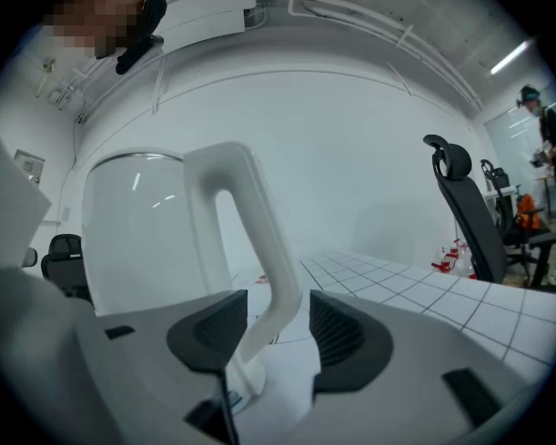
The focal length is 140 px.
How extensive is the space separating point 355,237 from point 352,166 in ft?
1.337

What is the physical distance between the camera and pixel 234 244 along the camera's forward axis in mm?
644

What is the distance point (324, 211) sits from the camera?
0.675 m

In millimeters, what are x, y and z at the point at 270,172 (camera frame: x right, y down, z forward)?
(-37, -257, 678)

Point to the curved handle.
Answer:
(258, 239)

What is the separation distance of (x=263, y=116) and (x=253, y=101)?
165 mm

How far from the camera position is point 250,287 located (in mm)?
414

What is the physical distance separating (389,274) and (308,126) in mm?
831

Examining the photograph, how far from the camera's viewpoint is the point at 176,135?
676 mm

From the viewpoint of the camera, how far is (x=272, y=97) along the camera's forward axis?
28.34 inches

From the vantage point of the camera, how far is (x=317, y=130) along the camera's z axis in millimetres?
709

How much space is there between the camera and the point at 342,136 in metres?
0.713

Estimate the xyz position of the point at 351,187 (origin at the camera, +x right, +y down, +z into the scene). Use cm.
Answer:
(40.5, -19.6, 69.1)

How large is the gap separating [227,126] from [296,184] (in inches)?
21.35

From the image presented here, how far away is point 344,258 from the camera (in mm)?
512
